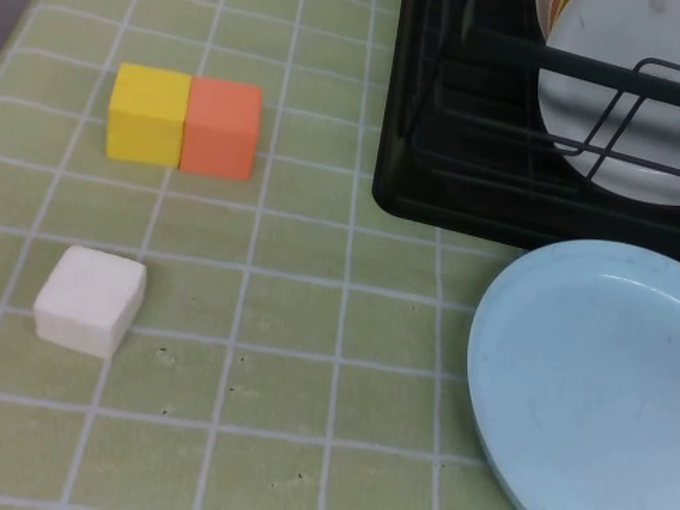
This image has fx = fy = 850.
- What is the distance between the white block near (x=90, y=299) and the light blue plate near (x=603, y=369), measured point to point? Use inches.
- 10.1 in
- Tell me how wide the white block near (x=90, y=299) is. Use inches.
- 1.6 in
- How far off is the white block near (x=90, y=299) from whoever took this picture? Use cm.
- 37.1 cm
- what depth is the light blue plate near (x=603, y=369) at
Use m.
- 0.454 m
